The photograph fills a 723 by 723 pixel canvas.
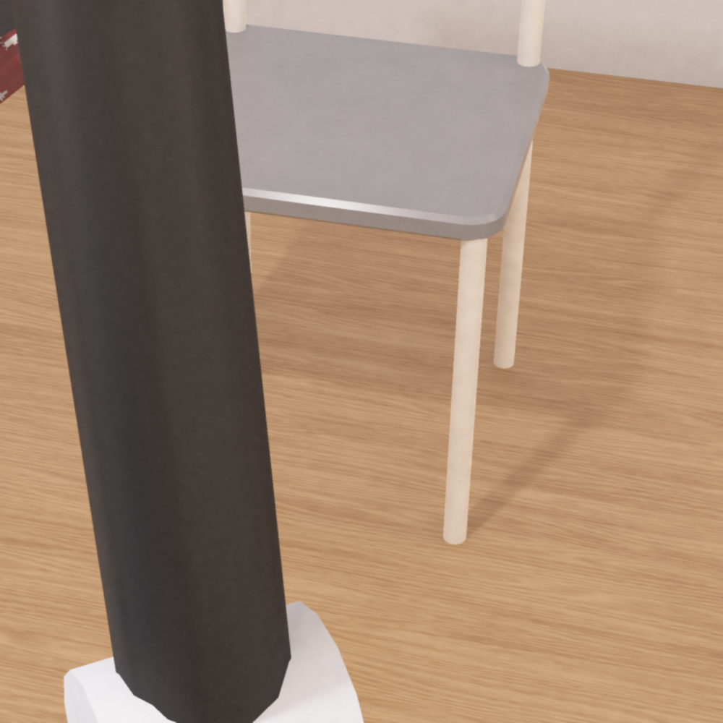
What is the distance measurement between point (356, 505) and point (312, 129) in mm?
480

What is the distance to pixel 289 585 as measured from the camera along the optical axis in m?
2.03

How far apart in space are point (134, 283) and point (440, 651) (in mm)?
1379

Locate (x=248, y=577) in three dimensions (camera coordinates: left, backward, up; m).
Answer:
(0.045, -0.687, -0.086)

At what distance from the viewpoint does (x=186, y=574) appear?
673 millimetres

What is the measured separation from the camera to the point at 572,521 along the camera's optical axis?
2132 millimetres

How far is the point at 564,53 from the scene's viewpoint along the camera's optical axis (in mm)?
3156

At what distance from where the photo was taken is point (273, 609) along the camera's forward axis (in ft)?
2.31

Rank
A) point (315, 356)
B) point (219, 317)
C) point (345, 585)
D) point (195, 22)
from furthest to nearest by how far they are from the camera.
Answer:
1. point (315, 356)
2. point (345, 585)
3. point (219, 317)
4. point (195, 22)

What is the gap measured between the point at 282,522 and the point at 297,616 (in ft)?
4.51

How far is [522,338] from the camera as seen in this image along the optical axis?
8.066ft

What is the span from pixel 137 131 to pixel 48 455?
5.458ft

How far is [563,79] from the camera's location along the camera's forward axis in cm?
314.0

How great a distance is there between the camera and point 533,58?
6.971ft

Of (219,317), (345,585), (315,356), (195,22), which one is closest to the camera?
(195,22)

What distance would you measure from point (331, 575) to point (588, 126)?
1.24 metres

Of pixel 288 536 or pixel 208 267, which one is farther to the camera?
pixel 288 536

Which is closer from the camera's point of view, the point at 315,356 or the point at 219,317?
the point at 219,317

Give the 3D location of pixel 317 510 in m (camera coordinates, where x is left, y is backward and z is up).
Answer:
(0.055, -2.140, -0.186)

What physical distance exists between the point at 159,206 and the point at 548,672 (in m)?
1.40

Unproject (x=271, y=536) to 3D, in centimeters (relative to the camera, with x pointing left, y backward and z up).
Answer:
(3.7, -69.7, -7.1)

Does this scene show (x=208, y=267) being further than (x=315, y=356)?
No

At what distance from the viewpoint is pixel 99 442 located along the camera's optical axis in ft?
2.17
